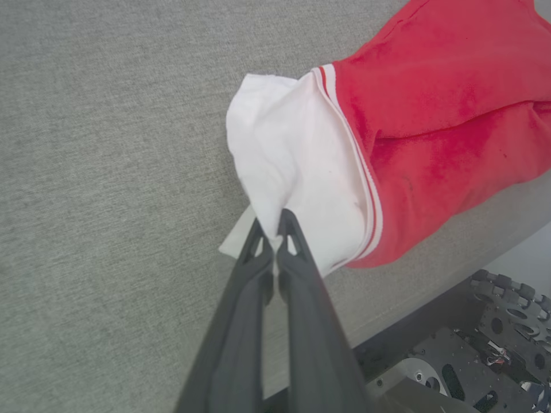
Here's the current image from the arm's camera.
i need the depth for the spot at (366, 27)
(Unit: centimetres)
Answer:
The spot at (366, 27) appears at a camera distance of 21.7 cm.
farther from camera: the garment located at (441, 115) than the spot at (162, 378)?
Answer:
yes
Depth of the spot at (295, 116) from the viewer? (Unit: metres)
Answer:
The camera is separated from the spot at (295, 116) by 0.171 m.
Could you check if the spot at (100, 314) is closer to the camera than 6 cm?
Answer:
no
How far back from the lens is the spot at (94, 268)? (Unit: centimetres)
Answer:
The distance between the lens and the spot at (94, 268) is 15.4 cm.
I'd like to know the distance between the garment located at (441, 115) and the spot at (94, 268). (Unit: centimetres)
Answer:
The 3D distance between the garment located at (441, 115) and the spot at (94, 268) comes to 24.4 cm.
